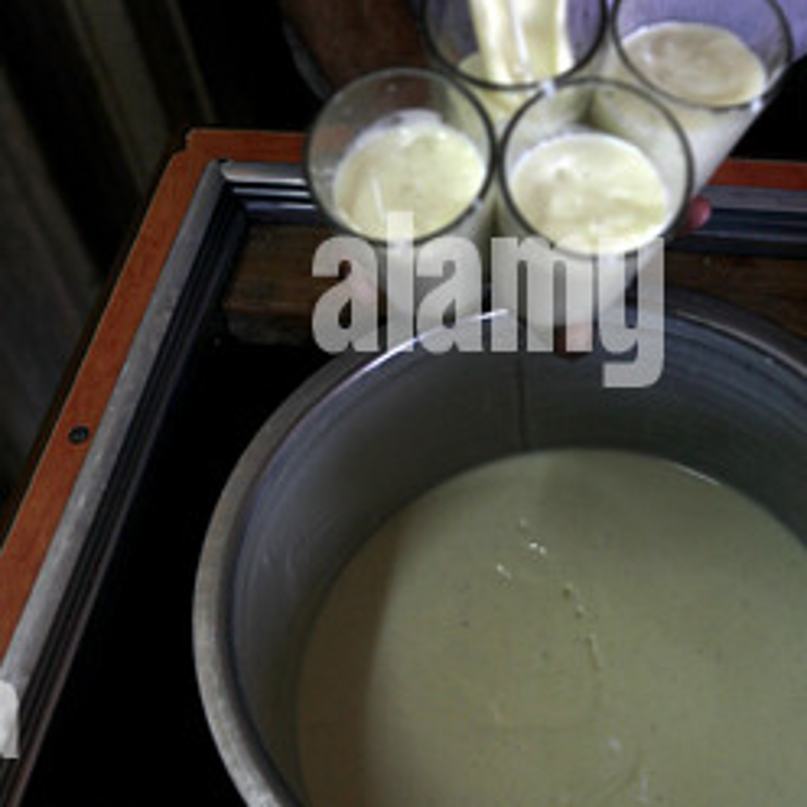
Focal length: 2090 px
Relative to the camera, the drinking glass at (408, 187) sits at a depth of 90 cm.
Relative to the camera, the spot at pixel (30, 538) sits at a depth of 99 cm.
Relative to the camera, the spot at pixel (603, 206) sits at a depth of 89 cm.
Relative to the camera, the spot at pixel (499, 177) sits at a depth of 88 cm.
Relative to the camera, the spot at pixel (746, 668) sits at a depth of 105 cm.
